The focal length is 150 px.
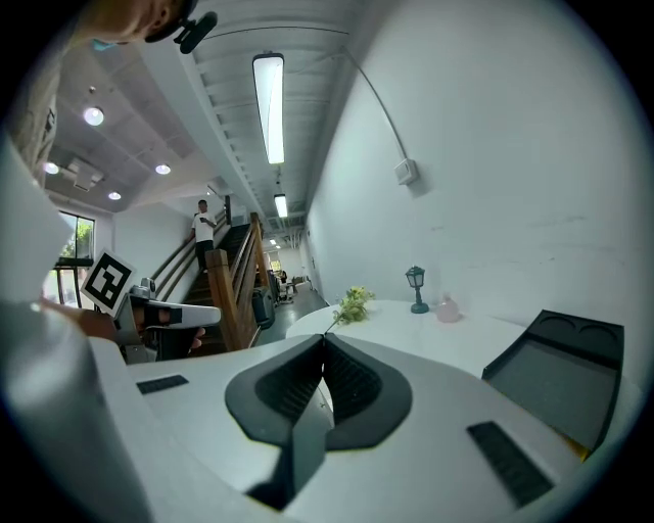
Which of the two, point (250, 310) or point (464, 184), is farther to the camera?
point (250, 310)

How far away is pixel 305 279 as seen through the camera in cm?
437.6

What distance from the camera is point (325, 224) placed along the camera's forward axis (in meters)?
2.215

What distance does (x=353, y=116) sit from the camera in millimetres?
881

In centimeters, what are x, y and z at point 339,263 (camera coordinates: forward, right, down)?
(186.9, 13.6, 7.8)

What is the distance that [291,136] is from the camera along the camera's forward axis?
1629 millimetres

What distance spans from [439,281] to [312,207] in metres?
2.771

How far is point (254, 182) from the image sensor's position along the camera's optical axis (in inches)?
95.52

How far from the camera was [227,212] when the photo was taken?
411.1cm

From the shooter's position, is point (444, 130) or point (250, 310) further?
point (250, 310)

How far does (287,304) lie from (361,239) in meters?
3.165

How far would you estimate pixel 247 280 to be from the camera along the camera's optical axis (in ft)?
7.462

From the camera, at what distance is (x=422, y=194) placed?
559 millimetres

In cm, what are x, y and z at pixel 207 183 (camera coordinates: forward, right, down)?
(338.5, -332.5, -202.3)

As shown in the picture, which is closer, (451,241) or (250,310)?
(451,241)

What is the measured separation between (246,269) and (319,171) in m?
1.889

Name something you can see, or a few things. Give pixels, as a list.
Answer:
- box (558, 373)

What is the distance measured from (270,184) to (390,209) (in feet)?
8.463
